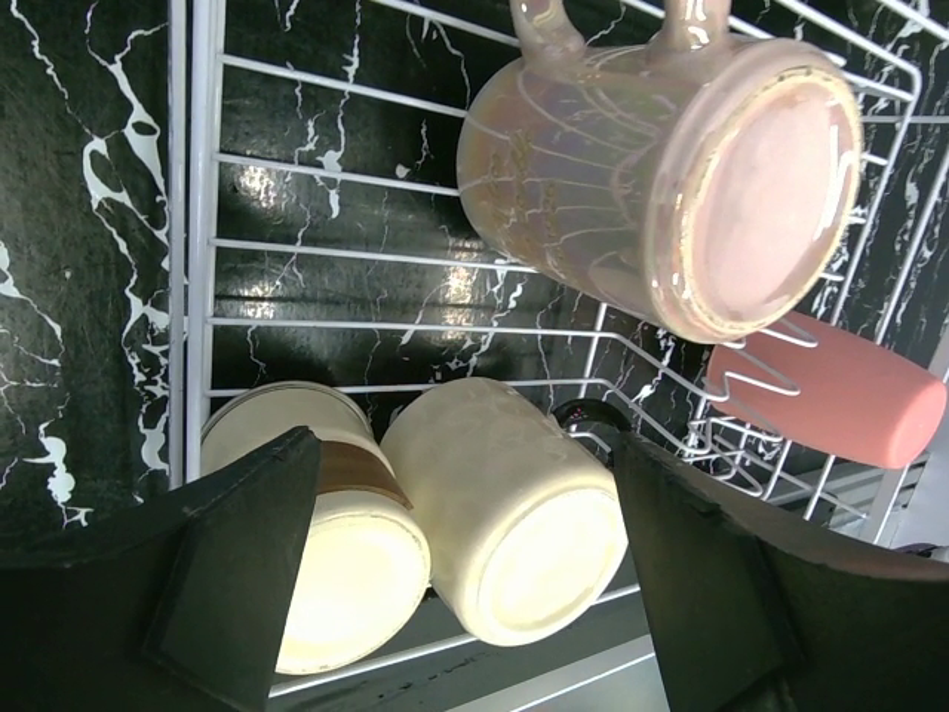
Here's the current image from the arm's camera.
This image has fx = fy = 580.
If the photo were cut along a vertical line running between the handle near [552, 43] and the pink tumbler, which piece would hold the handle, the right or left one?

left

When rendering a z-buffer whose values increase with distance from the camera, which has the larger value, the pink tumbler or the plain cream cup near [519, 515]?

the pink tumbler

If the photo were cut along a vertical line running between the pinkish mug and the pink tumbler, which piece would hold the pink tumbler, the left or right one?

right

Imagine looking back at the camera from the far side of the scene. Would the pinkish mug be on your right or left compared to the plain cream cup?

left

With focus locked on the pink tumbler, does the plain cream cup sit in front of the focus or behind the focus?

in front of the focus

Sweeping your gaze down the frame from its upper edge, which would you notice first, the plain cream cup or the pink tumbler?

the pink tumbler

